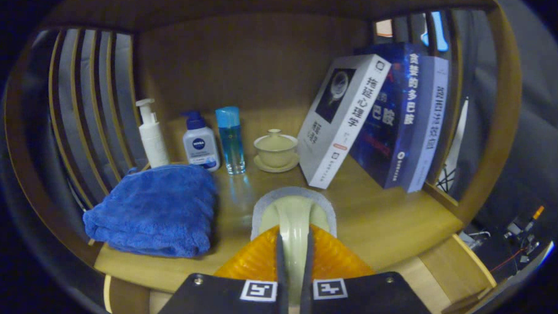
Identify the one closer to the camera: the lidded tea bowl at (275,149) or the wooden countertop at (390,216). wooden countertop
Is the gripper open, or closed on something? Closed on a pale object
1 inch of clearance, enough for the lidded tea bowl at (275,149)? No
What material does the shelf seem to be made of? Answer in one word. Wood
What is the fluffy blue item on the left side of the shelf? A folded towel
